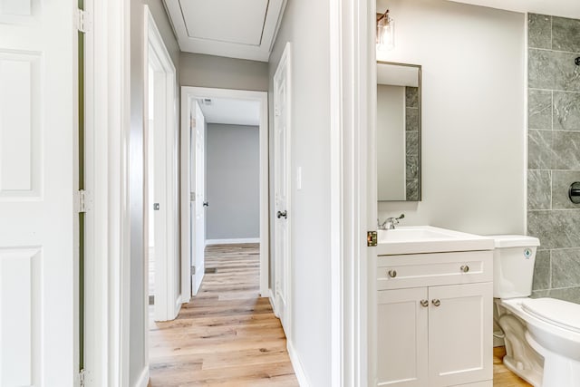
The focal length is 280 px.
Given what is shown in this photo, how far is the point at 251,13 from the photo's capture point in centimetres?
207

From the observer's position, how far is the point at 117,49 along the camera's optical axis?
3.83 feet

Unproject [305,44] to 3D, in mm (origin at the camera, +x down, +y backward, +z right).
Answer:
(-795, -1471, 85)

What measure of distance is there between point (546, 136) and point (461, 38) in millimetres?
939

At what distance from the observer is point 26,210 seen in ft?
3.49

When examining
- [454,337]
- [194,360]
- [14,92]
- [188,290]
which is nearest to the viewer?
[14,92]

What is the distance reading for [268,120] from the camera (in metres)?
2.78

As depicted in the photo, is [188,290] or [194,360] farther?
[188,290]

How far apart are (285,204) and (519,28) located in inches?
83.6

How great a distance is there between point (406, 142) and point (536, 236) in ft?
3.84

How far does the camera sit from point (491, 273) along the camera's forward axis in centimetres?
147

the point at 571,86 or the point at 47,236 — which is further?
the point at 571,86

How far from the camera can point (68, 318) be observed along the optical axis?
108 centimetres

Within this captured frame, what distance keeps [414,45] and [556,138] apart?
4.11 ft

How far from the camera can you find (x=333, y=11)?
984 millimetres

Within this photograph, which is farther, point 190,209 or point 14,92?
point 190,209

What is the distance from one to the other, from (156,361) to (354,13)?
2.18 metres

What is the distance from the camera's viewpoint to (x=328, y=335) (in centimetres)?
115

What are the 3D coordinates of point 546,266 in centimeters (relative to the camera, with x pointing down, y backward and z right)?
(51, -194, 181)

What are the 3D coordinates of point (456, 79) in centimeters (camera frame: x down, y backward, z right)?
(-79, -191, 116)

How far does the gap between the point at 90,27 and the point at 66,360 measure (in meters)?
1.35

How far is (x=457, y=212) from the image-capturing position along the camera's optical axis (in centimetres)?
192

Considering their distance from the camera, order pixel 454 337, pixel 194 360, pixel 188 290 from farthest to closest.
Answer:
pixel 188 290 → pixel 194 360 → pixel 454 337
